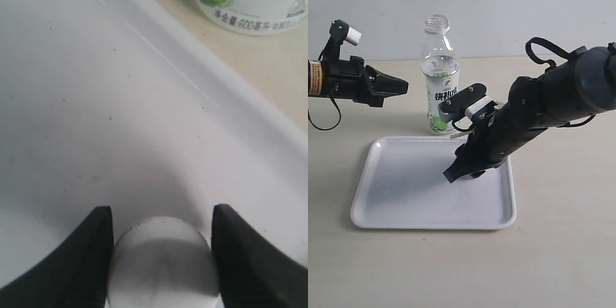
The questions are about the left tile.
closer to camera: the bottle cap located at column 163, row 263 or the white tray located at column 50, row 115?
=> the bottle cap
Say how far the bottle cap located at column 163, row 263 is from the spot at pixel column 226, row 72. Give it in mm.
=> 89 mm
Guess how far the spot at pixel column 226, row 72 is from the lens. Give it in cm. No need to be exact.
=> 14 cm
